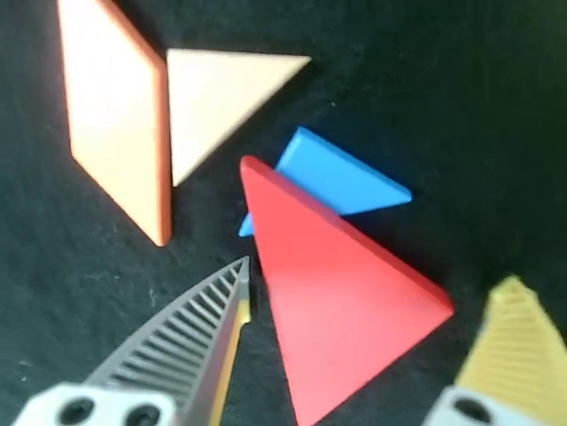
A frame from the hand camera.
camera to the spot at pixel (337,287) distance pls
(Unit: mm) about 112 mm
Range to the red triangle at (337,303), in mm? about 114 mm
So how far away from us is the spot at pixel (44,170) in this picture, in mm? about 125 mm
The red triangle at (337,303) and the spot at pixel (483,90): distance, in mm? about 67 mm
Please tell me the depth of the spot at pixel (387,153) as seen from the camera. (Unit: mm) about 109 mm
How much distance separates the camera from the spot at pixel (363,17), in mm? about 99 mm
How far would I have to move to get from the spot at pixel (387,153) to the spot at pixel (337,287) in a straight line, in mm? about 39 mm
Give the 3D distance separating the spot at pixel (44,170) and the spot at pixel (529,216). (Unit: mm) about 141 mm
